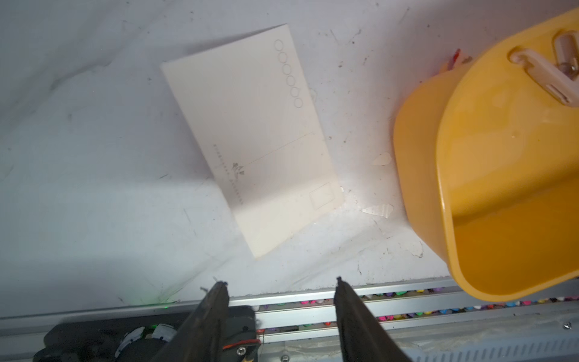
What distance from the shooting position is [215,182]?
6.80 inches

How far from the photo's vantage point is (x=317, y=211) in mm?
186

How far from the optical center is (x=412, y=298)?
226mm

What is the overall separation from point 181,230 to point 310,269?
0.417 feet

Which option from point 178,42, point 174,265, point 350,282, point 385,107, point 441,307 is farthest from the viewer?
point 441,307

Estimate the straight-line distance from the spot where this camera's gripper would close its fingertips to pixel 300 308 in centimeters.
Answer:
14.8

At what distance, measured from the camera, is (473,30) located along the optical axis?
0.529 ft

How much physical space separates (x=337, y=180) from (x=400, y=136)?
0.190ft

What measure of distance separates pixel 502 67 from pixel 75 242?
1.274 feet

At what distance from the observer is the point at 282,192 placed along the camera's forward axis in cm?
17.9

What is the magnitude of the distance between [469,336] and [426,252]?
138 mm

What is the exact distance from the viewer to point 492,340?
0.250m

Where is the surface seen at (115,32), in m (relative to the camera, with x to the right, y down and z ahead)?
(-0.120, -0.096, 0.143)

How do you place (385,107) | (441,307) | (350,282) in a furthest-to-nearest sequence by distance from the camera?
(441,307)
(350,282)
(385,107)

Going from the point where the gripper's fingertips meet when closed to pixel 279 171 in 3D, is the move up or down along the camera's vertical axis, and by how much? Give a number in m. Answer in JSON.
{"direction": "up", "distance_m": 0.056}

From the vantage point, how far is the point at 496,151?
0.607 feet

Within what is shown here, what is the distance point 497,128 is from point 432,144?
0.125 m

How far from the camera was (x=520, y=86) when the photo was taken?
0.172 metres

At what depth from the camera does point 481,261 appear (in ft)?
0.548

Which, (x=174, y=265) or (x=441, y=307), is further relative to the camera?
(x=441, y=307)

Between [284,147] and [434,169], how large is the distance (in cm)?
10.3

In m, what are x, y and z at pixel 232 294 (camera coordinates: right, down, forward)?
(-0.052, 0.109, 0.203)

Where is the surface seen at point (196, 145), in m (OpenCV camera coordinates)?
(-0.071, -0.025, 0.165)

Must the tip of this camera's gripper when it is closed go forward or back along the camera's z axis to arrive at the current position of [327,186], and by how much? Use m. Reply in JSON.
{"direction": "forward", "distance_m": 0.085}

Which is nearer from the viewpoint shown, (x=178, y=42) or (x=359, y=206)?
(x=178, y=42)

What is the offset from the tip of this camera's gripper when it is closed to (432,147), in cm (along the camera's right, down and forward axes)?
(8.5, -6.7, 2.1)

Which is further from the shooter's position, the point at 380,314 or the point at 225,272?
the point at 380,314
